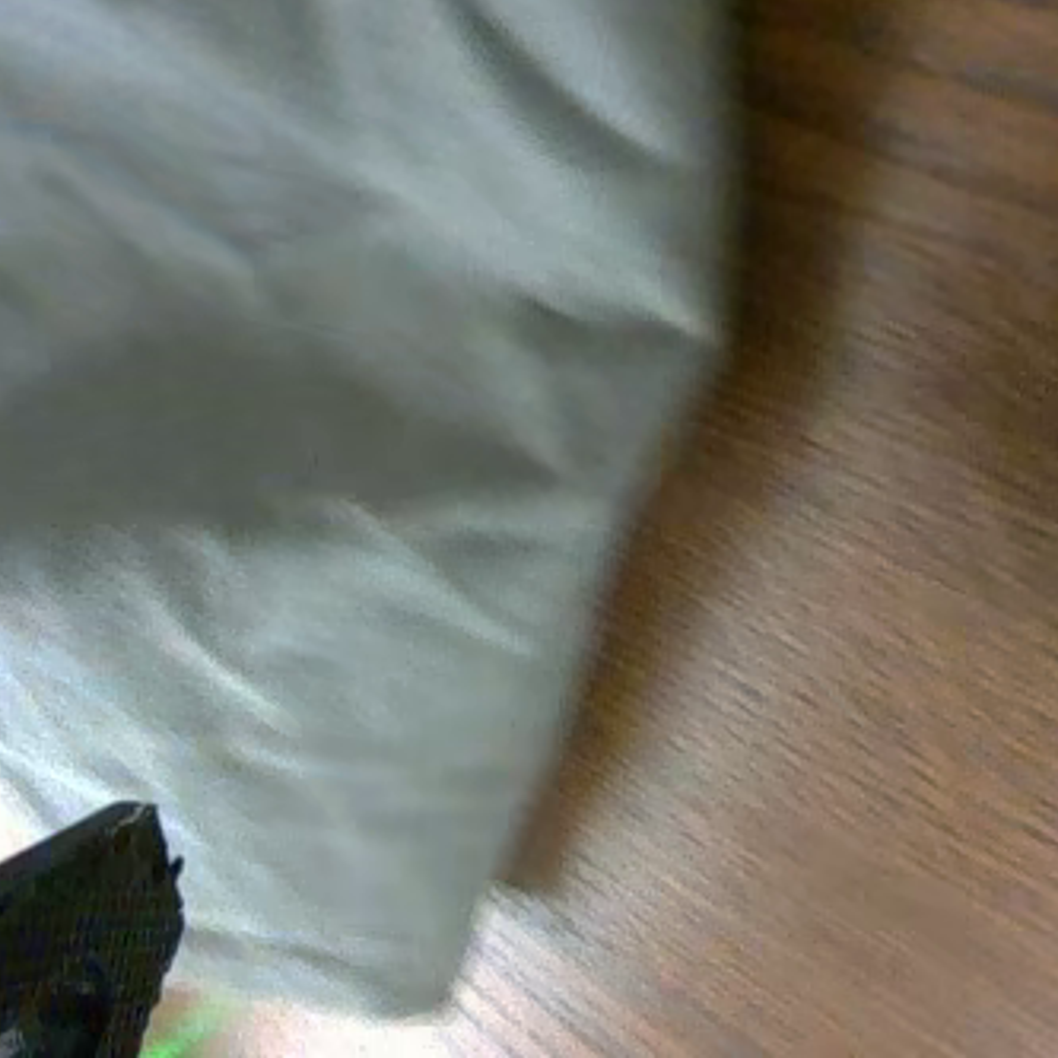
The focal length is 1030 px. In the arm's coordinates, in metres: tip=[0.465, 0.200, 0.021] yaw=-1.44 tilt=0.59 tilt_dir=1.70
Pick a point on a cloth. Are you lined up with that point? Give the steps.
Cloth: at (185, 316)
Spot straight below the gripper: (797, 698)
Offset right in the picture ≈ -0.091 m
Offset up in the picture ≈ 0.033 m
Picture right, in the arm's axes = (cos(yaw), sin(yaw)) = (cos(-1.44), sin(-1.44)) = (0.130, -0.991)
Picture up, in the arm's axes = (-sin(yaw), cos(yaw)) = (0.991, 0.130)
Move = offset right * picture right + offset up * picture up = -0.091 * (0.130, -0.991) + 0.033 * (0.991, 0.130) = (0.021, 0.094) m
Goal = tip + move = (0.465, 0.200) + (0.021, 0.094) = (0.486, 0.294) m
Distance to move = sqrt(0.021^2 + 0.094^2) = 0.096 m
Lined up (within 0.02 m)? 0.096 >= 0.02, so no
